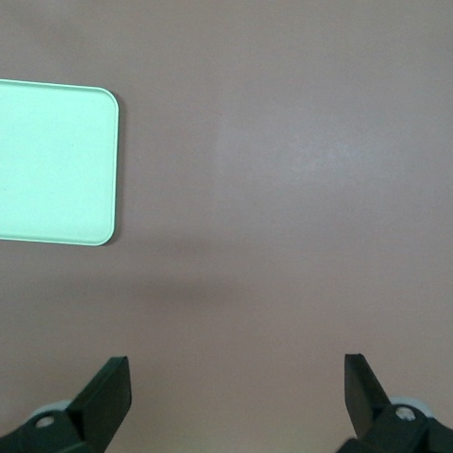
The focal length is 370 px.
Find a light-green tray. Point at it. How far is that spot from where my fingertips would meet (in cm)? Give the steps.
Where the fingertips would meet: at (237, 361), depth ~ 16.4 cm
Light-green tray: at (38, 142), depth ~ 61.2 cm
Forward = object depth - fingertip depth = 61.2 - 16.4 = 44.8 cm
Right of the fingertips ~ -36.7 cm
Down from the fingertips ~ -20.5 cm
Total distance = sqrt(forward**2 + right**2 + down**2) = sqrt(44.8**2 + (-36.7)**2 + (-20.5)**2) = 61.4 cm
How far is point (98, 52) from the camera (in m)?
0.602
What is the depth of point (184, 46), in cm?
60.5
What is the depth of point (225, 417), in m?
0.671
